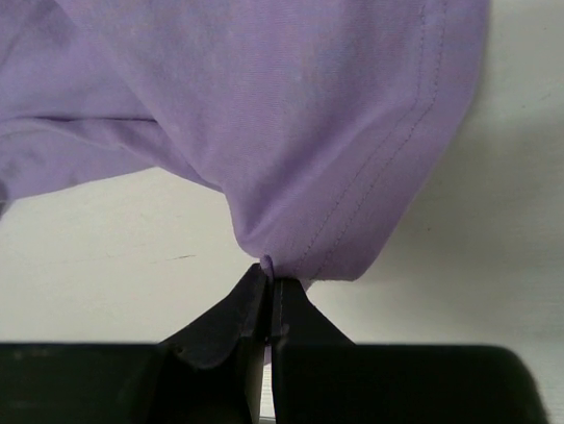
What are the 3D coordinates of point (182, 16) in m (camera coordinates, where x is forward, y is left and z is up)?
(0.158, 0.038, 0.074)

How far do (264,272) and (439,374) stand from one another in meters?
0.107

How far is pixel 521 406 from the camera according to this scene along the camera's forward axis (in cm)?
3.0

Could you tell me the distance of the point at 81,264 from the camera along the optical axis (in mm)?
289

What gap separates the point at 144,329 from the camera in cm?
30.8

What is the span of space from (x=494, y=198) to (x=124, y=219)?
7.83 inches

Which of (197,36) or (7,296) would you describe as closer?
(197,36)

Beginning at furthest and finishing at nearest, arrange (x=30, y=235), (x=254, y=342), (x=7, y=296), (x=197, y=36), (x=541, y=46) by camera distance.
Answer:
(x=7, y=296), (x=30, y=235), (x=197, y=36), (x=541, y=46), (x=254, y=342)

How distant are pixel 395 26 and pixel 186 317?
220mm

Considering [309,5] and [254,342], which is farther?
[309,5]

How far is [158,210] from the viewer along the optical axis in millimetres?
231

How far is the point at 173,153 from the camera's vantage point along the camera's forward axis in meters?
0.190

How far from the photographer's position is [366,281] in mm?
203

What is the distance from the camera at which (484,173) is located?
0.507ft

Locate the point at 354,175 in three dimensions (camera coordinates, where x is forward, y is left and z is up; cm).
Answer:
(15.0, -2.7, 1.3)

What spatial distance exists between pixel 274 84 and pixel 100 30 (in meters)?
0.073

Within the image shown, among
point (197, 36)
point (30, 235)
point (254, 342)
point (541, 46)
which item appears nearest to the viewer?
point (254, 342)

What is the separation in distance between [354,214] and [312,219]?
0.016 meters

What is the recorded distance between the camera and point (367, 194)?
149mm

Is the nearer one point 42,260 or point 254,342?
point 254,342

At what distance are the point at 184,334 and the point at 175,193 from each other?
0.474ft

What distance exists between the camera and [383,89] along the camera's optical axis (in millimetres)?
146

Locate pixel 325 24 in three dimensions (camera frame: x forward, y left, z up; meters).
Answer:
(0.139, -0.015, 0.063)
